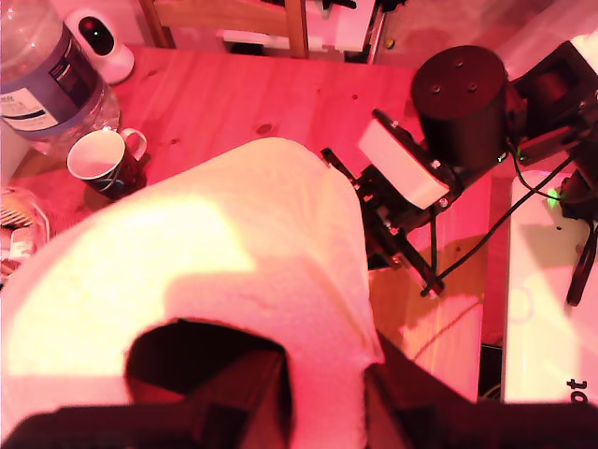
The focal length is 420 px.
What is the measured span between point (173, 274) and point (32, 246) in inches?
19.58

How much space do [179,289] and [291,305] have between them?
0.079 ft

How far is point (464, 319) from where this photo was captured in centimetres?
50.4

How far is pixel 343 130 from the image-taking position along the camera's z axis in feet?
2.144

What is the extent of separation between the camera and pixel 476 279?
0.525 m

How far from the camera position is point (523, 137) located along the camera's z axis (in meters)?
0.323

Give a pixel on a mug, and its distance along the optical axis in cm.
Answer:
(104, 165), 60.2 cm

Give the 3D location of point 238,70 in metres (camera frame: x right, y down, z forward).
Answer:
(-0.116, -0.276, 0.738)

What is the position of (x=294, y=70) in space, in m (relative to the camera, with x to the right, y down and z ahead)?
(-0.018, -0.271, 0.723)

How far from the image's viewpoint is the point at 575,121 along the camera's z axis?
1.012 ft

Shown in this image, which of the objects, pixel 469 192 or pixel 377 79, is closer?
pixel 469 192

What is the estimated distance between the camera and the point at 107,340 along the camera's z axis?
9.1 cm

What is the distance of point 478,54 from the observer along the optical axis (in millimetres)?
288

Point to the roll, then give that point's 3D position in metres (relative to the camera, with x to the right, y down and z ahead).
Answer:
(205, 280), at (-0.021, 0.011, 0.089)

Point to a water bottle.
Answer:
[48, 75]

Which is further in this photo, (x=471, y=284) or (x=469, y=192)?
(x=469, y=192)

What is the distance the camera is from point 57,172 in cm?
68.1

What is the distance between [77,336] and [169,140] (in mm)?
640

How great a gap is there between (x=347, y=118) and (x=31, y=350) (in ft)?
2.034

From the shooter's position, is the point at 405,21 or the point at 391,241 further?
the point at 405,21
